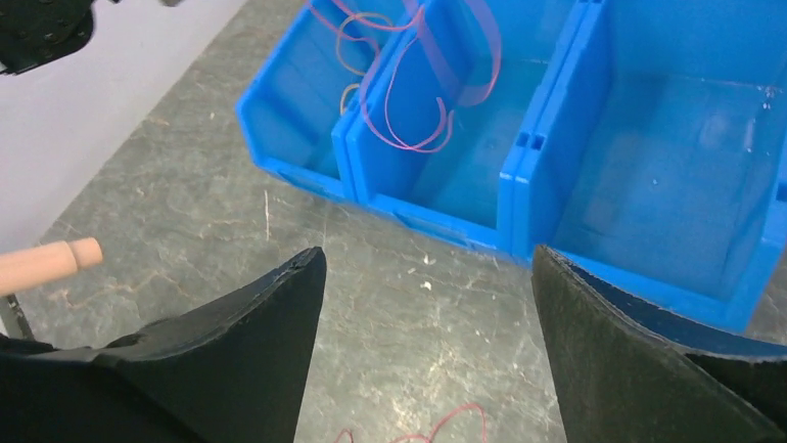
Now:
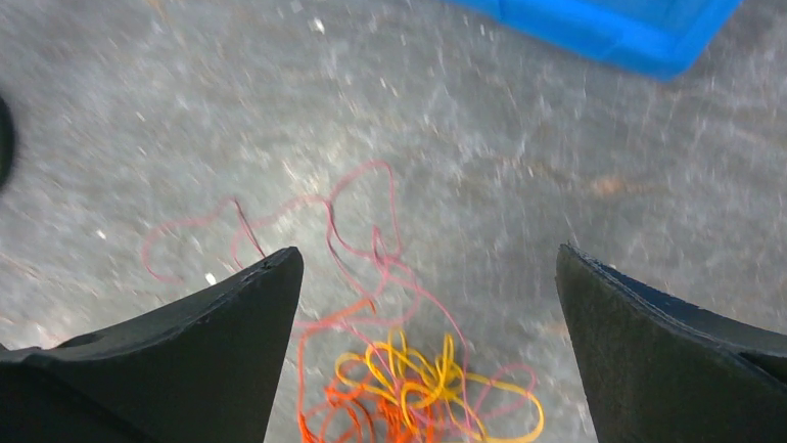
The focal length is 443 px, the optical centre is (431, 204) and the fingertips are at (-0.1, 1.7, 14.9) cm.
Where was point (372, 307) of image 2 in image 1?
out of view
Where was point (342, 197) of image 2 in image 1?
[441, 436]
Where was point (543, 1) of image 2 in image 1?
[603, 274]
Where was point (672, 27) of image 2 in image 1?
[723, 290]
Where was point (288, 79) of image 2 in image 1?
[401, 327]
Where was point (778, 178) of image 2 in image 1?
out of view
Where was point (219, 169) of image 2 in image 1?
[340, 403]
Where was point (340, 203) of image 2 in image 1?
[439, 441]
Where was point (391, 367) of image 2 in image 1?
out of view
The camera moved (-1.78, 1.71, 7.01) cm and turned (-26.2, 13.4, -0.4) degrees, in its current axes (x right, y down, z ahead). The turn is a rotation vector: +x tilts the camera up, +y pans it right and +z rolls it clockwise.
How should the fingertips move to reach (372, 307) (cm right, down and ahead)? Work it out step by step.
In image 1: out of view, so can't triangulate
Depth by eye: about 31.5 cm
Right of the camera = (x - centre x) * depth / focal length = (372 - 431) * 31.5 / 443 = -4.2 cm
Down from the camera = (y - centre y) * depth / focal length = (307 - 204) * 31.5 / 443 = 7.3 cm
From the fingertips = (right, down, depth) - fingertips = (-4.2, 7.3, 31.5) - (-0.1, 1.7, 14.9) = (-4.1, 5.6, 16.6) cm
If I closed now, would that point be between the fingertips? no
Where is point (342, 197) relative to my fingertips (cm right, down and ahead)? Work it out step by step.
In image 1: (441, 436)
Lens distortion: small, but the point shifts too little to triangulate reliably
Depth by eye: about 31.7 cm
Right of the camera = (x - centre x) * depth / focal length = (342 - 431) * 31.7 / 443 = -6.4 cm
Down from the camera = (y - centre y) * depth / focal length = (197 - 204) * 31.7 / 443 = -0.5 cm
From the fingertips = (right, down, depth) - fingertips = (-6.4, -0.5, 31.7) - (-0.1, 1.7, 14.9) = (-6.3, -2.2, 16.8) cm
If I closed now, would that point be between the fingertips? no
